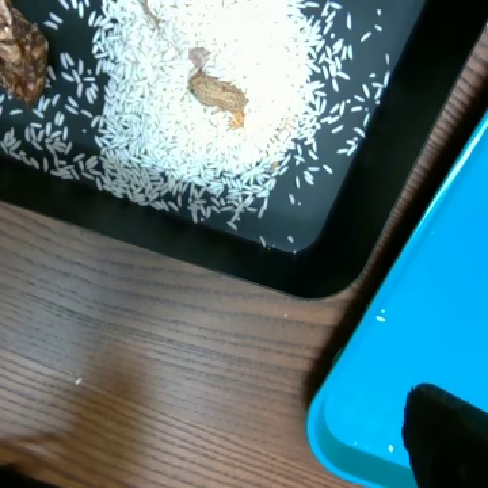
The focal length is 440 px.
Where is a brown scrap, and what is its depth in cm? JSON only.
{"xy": [214, 92], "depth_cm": 20.6}
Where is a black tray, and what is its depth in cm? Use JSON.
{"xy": [311, 269], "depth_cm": 23.1}
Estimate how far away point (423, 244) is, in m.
0.243
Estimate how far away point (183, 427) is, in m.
0.280
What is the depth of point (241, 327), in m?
0.258
